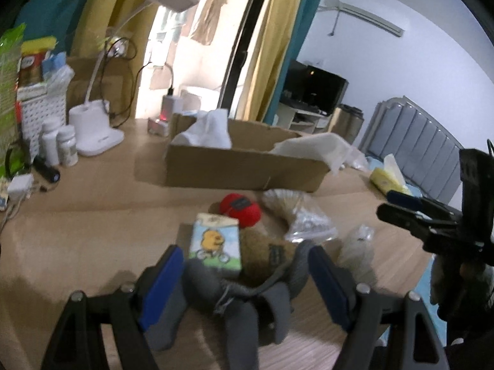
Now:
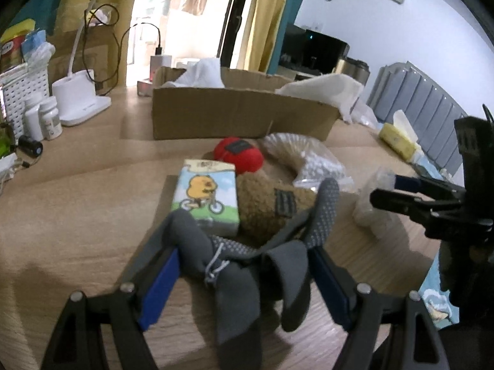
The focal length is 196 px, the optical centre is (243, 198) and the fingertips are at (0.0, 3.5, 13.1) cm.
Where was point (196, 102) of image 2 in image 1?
[206, 159]
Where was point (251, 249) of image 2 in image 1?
[250, 288]
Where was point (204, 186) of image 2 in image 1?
[214, 239]
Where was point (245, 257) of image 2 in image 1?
[246, 294]
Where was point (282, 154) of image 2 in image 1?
[277, 208]
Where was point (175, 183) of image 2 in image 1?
[190, 234]
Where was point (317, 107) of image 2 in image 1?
[310, 164]
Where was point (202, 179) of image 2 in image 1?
[213, 234]
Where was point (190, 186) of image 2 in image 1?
[203, 238]
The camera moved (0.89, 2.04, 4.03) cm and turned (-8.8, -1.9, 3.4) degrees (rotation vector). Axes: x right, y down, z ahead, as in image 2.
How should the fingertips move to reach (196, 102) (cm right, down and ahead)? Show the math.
Match in image 1: (206, 159)
Lens distortion: too large to triangulate
Estimated depth ≈ 18.6 cm
Right of the camera ≈ -5.0 cm
Down from the camera ≈ -10.2 cm
Offset = (right, down, depth) - fingertips = (-5.0, -10.2, 18.6) - (0.0, 3.5, 13.1) = (-5.0, -13.7, 5.5) cm
Between the fingers? no
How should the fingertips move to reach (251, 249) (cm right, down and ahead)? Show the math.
Match in image 1: (250, 288)
Lens distortion: small
With the camera's turn undone = (250, 288) rotated by (8.8, 1.9, -3.4) degrees = (260, 253)
Shift in x = 260 - 251 = 9 px, too small to triangulate
Estimated depth ≈ 11.4 cm
Right of the camera = (x - centre x) × depth / focal length = (251 - 243) × 11.4 / 196 = 0.5 cm
Down from the camera = (y - centre y) × depth / focal length = (249 - 198) × 11.4 / 196 = 3.0 cm
Offset = (right, down, depth) - fingertips = (0.5, 3.0, 11.4) - (0.0, 3.5, 13.1) = (0.5, -0.5, -1.7) cm
Between the fingers? yes
